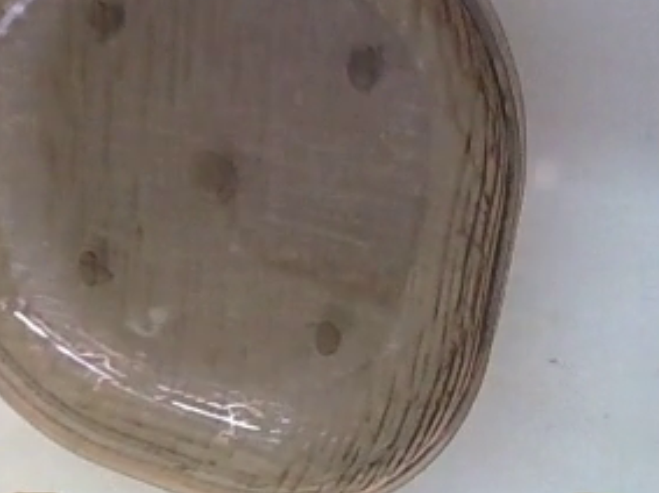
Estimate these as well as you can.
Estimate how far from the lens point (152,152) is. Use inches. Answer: 8.6 inches.
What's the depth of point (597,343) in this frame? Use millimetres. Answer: 203 millimetres.
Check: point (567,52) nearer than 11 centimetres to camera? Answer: No.
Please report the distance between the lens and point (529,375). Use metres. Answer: 0.211 metres.
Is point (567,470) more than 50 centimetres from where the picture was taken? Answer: No.
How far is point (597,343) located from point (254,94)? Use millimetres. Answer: 94 millimetres.
